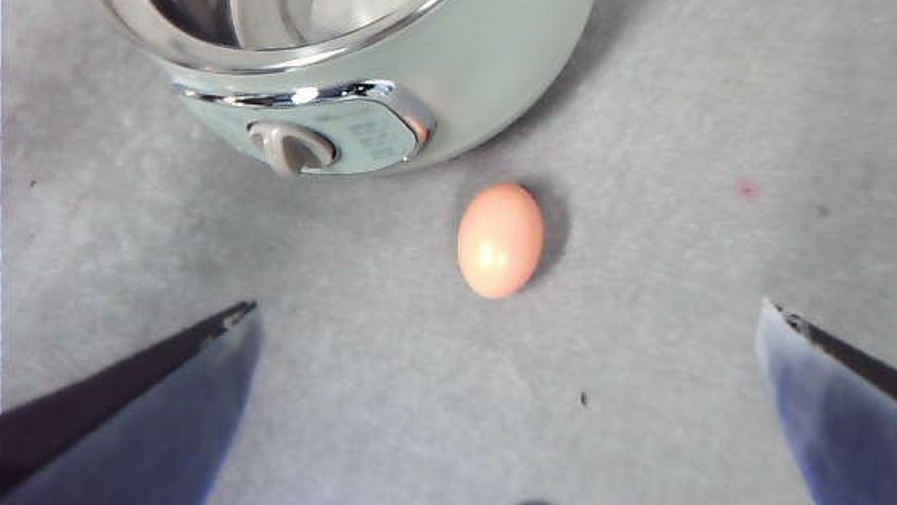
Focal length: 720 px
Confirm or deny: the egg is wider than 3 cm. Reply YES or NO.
YES

